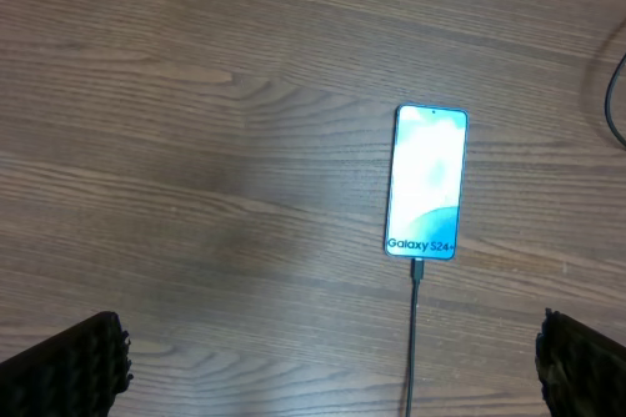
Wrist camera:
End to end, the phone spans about 156 mm.
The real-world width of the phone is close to 74 mm.
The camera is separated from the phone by 421 mm.
